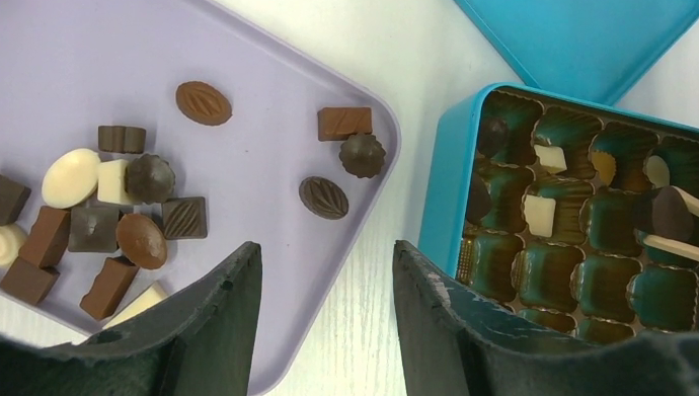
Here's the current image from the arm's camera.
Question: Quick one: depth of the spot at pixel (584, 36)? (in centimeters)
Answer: about 34.4 cm

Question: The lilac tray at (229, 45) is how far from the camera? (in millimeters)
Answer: about 289 mm

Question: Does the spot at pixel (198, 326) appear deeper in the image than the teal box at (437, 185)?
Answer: no

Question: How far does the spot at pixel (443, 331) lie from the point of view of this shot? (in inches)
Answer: about 3.3 in

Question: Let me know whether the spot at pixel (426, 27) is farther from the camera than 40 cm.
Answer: no

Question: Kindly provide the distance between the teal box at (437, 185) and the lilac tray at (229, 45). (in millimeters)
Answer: about 169 mm

